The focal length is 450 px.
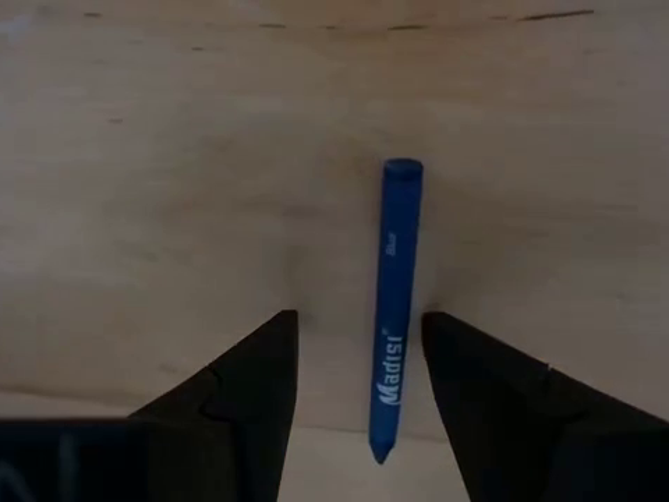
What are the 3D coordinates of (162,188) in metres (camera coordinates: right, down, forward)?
(-0.038, -0.014, 0.098)

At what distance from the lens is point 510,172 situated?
90 mm

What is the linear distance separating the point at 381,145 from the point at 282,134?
20 mm

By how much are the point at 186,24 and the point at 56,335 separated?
0.092 metres

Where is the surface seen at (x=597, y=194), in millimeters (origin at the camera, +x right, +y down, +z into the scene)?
(52, -11, 90)

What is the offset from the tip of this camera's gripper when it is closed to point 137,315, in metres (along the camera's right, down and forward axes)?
(-0.060, -0.003, 0.008)

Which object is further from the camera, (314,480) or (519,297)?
(314,480)

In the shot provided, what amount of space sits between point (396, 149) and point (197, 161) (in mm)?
41

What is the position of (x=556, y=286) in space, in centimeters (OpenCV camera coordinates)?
(5.0, 0.8, 10.2)

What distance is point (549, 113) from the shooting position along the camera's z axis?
84 mm

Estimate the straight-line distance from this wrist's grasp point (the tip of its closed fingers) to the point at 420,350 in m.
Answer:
0.015

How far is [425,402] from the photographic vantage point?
0.405ft

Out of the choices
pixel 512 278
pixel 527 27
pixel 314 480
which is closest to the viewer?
pixel 527 27

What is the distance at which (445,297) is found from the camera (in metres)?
0.106

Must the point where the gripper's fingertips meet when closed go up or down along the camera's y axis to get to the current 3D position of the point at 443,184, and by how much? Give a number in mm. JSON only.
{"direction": "up", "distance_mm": 34}

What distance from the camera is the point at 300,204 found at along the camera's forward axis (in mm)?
97

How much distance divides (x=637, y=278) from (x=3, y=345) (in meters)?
0.166

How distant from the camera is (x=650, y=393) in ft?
0.376

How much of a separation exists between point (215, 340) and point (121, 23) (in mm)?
76

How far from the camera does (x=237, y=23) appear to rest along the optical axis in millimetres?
81

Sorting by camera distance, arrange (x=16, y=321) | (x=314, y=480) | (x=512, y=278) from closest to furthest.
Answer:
(x=512, y=278)
(x=16, y=321)
(x=314, y=480)

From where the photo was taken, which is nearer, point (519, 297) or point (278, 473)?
point (278, 473)

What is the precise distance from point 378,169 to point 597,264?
0.052m

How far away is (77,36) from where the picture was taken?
0.084m

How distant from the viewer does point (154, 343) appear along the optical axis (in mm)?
122

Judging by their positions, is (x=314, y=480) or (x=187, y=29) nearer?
(x=187, y=29)

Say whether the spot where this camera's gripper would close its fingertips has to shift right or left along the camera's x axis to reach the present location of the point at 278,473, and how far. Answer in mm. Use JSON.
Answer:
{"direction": "left", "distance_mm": 19}
